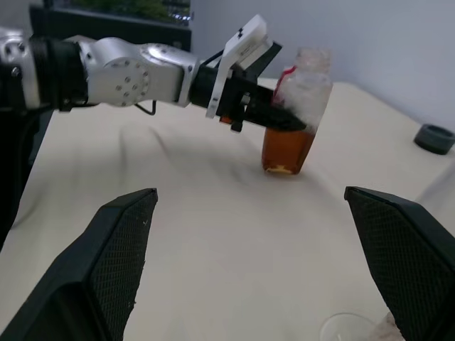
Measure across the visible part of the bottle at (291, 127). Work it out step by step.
Physical size ~ 16.4 cm
Endpoints: (278, 173), (316, 49)
Size in the image = sqrt((316 - 278)**2 + (173 - 49)**2) = 130 px
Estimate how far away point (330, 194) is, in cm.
37.9
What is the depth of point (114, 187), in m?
0.325
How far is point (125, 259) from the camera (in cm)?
7.3
